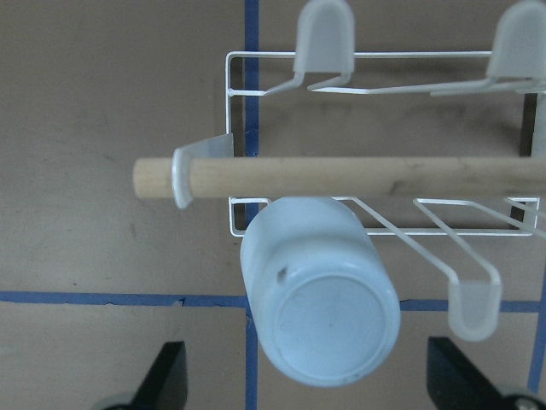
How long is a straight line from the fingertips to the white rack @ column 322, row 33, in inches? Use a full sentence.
The Euclidean distance from the gripper fingertips to the white rack @ column 322, row 33 is 4.7 in.
